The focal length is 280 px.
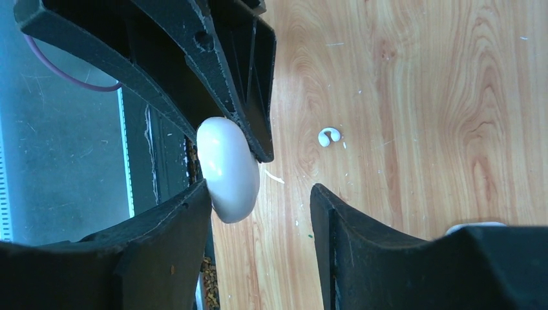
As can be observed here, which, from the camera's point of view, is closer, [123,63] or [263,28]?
[123,63]

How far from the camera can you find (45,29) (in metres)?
0.109

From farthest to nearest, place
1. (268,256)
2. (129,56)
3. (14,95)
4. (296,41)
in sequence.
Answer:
(14,95) → (268,256) → (296,41) → (129,56)

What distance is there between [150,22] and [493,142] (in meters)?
0.358

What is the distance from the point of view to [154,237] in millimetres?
77

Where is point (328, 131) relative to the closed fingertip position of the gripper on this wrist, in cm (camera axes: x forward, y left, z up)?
(21.4, -8.1, 4.7)

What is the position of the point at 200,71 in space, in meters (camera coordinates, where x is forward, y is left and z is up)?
(0.127, 0.033, 0.038)

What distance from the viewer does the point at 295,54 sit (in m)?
0.379

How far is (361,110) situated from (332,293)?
0.964 feet

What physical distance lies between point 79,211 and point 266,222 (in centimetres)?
38.1

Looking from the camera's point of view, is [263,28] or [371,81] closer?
[263,28]

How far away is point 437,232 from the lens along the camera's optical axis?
0.330 m

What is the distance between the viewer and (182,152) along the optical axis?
445mm

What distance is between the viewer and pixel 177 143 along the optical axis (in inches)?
17.64

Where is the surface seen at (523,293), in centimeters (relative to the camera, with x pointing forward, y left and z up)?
(3.0, -2.7, -1.5)

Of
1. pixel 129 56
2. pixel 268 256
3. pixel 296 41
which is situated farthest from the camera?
pixel 268 256

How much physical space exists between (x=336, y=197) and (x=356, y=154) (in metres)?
0.255

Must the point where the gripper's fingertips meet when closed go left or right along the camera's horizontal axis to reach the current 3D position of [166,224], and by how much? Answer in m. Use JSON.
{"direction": "left", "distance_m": 0.028}

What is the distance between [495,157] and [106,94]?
586 mm

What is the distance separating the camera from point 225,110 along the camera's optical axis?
141 mm

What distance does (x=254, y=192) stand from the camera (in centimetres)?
14.1

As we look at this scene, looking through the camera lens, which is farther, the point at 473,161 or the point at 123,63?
the point at 473,161

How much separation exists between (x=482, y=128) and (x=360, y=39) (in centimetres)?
17.6

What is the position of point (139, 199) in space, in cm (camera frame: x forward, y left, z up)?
(47.4, 22.6, -8.0)

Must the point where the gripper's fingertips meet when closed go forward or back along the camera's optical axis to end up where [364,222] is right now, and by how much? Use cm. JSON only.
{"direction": "back", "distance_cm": 6.2}

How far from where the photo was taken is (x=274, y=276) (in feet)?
1.318

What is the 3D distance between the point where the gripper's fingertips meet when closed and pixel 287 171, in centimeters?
24.2
